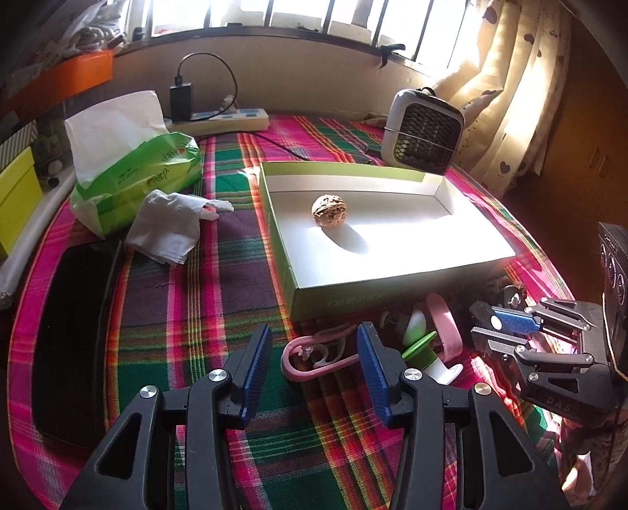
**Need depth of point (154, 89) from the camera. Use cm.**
33.5 cm

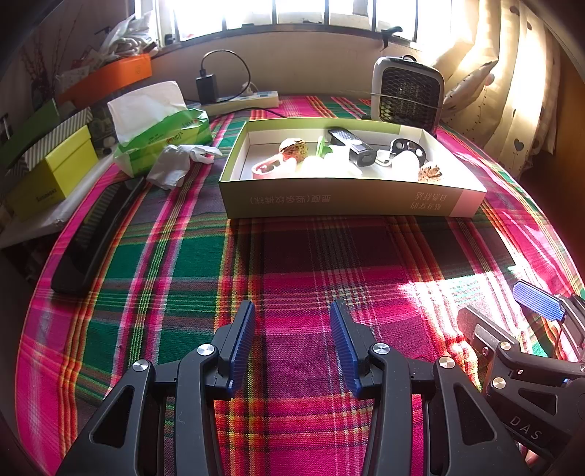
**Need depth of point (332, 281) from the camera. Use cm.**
14.1 cm

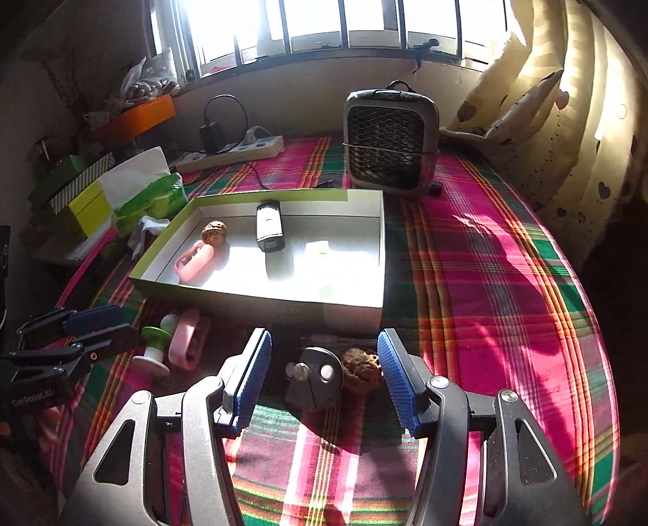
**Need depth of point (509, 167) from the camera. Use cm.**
50.6 cm

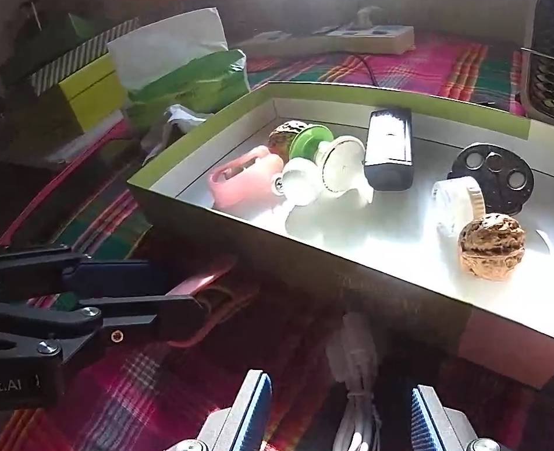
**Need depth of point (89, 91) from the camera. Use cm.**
48.5 cm

